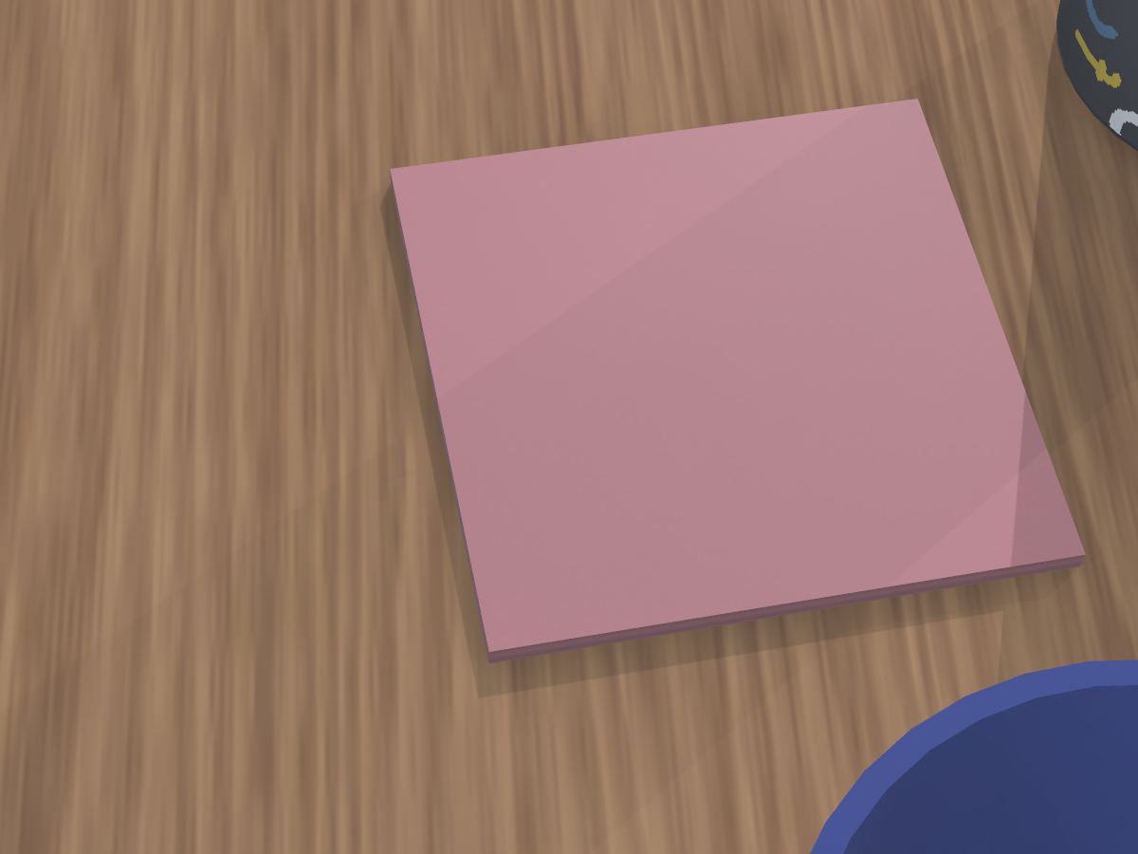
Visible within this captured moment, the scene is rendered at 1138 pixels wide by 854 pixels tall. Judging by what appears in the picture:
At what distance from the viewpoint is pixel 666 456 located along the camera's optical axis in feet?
1.215

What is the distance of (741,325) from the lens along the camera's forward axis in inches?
15.15

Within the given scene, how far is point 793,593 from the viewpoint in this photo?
1.173 feet

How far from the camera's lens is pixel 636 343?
0.382m

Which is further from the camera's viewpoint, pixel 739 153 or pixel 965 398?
pixel 739 153

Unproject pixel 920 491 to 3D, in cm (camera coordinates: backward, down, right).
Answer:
(-36.9, 1.0, 5.6)

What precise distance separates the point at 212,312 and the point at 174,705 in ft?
0.237

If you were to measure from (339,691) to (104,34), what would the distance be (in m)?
0.139

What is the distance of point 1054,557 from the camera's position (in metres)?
0.363

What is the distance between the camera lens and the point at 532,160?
0.402m

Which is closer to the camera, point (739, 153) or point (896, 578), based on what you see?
point (896, 578)

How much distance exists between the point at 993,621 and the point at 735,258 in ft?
0.251

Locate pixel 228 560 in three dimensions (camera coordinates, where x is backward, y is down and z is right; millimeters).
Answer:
(-362, 21, -53)

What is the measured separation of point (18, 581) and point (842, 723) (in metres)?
0.128

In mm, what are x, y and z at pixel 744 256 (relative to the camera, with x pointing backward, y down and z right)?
(-393, -29, 30)

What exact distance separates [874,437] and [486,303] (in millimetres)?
68

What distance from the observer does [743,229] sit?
396 mm

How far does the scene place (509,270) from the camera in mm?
389

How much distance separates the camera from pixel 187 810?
33.9 cm

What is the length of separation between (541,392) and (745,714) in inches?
2.49

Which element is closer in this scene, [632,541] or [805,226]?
[632,541]
